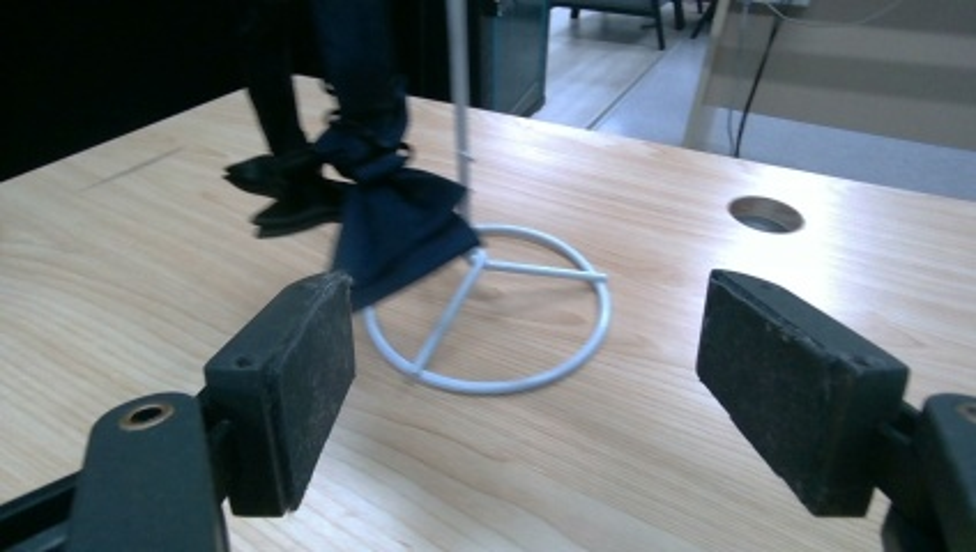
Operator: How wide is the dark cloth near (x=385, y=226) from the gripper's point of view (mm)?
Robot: approx. 58 mm
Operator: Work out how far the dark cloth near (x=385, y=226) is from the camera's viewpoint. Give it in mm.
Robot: approx. 206 mm
